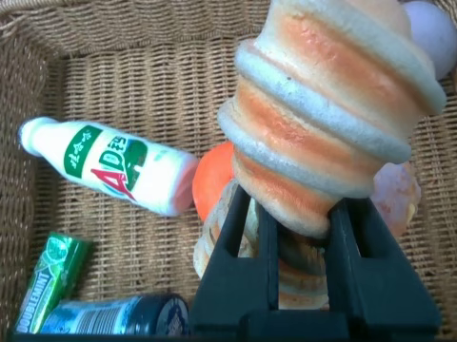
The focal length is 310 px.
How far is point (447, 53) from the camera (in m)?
0.242
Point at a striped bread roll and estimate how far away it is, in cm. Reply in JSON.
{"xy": [338, 89], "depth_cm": 7.6}
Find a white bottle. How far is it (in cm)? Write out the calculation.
Position in the image: (131, 167)
Opposite edges: (98, 189), (117, 130)
Apparent size = sqrt((117 - 98)**2 + (189 - 130)**2) = 62 px
Physical size ~ 4.7 cm
Depth = focal length * physical size / apparent size = 310 * 4.7 / 62 = 23.5 cm
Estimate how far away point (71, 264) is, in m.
0.244
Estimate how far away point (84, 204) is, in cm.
27.3
